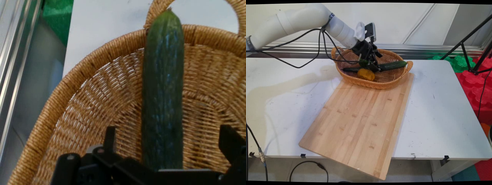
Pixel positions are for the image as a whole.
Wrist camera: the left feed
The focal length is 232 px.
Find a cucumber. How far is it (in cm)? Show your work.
Position in the image: (163, 97)
Edges: (142, 89), (182, 89)
Apparent span = 182 − 142 = 40 px
Actual span ≈ 3.7 cm
Depth = focal length × actual span ÷ apparent span = 232 × 3.7 ÷ 40 = 21.5 cm
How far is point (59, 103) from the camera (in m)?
0.243
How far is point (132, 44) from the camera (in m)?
0.257
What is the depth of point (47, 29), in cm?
63.8
